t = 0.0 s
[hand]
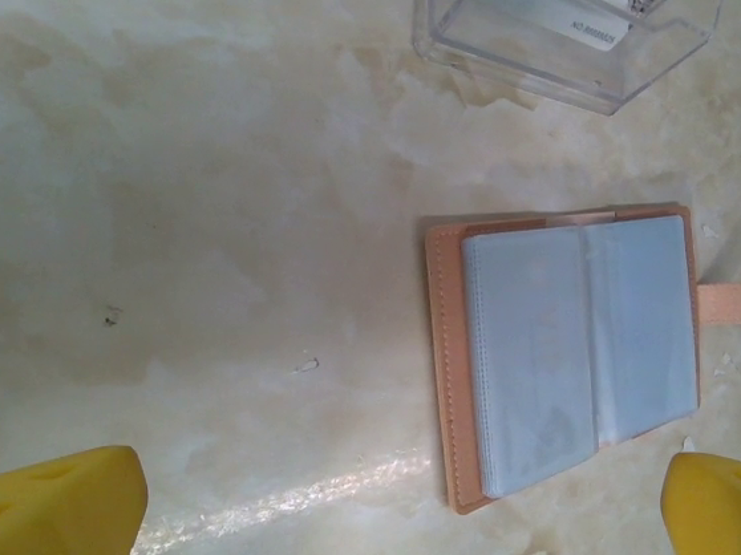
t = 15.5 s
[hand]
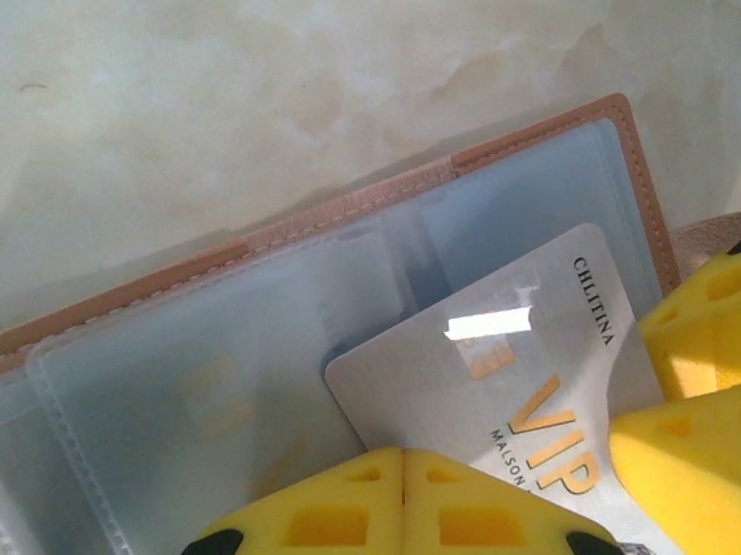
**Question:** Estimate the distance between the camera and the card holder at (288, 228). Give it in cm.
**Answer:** 9.2 cm

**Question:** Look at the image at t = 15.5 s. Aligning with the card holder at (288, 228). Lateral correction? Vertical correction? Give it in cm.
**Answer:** left 2.0 cm; up 4.1 cm

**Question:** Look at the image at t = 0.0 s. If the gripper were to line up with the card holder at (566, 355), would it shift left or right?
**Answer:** right

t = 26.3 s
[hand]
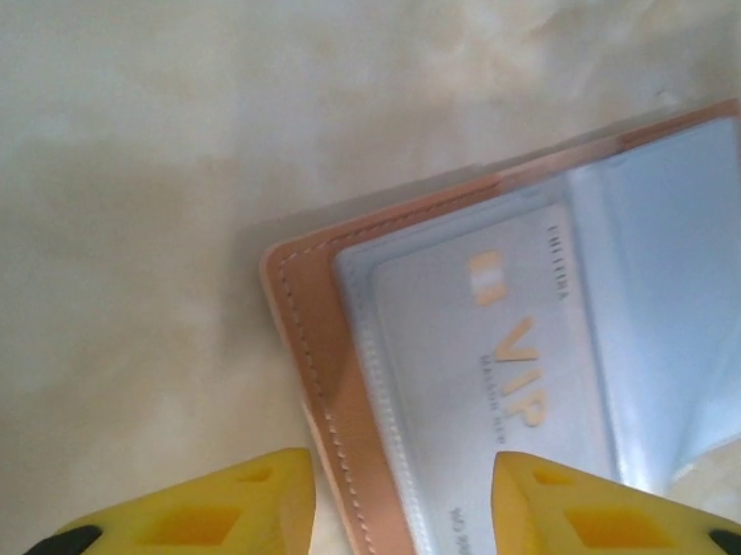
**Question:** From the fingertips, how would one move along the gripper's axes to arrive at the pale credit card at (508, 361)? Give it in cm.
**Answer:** right 2.4 cm; up 0.4 cm; forward 3.1 cm

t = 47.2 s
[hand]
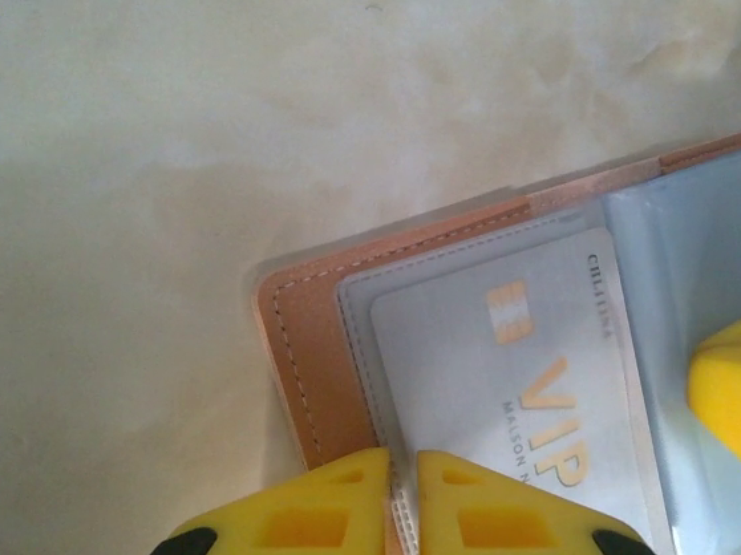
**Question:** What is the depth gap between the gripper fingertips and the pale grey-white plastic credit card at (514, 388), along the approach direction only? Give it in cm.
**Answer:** 1.5 cm

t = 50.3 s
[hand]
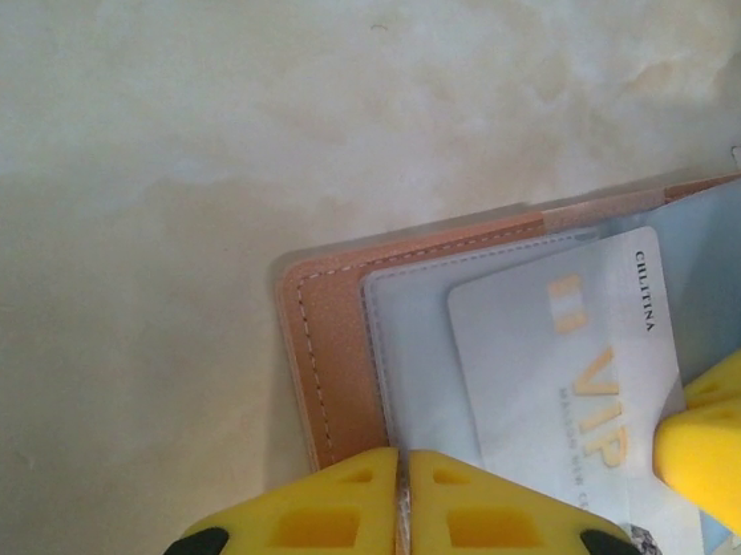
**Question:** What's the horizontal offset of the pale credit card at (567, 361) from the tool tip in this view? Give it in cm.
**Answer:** right 3.4 cm

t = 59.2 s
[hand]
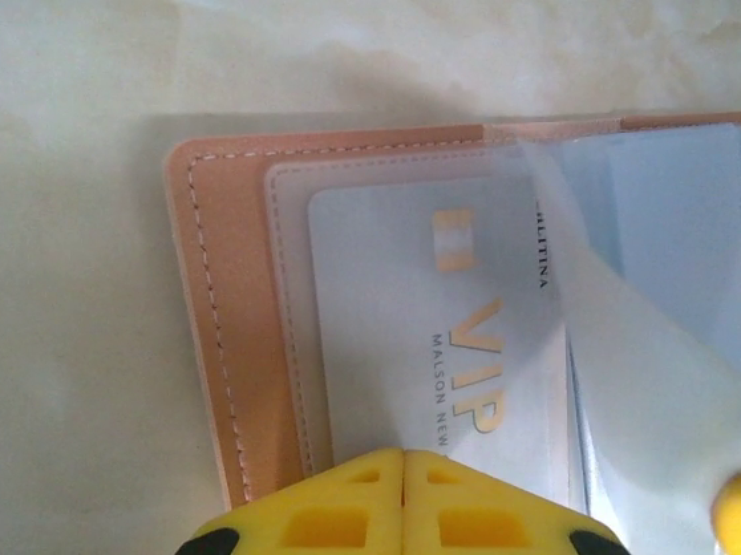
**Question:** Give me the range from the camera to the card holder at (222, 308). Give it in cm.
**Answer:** 8.2 cm

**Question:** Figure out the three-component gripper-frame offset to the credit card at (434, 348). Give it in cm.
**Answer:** right 0.6 cm; up 2.0 cm; forward 1.2 cm

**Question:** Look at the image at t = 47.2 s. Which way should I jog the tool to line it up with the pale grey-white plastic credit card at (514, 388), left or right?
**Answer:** right

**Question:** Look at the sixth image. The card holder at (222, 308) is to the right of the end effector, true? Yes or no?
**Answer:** no

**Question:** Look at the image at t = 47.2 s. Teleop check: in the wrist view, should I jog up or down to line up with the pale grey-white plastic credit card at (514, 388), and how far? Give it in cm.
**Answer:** up 0.9 cm

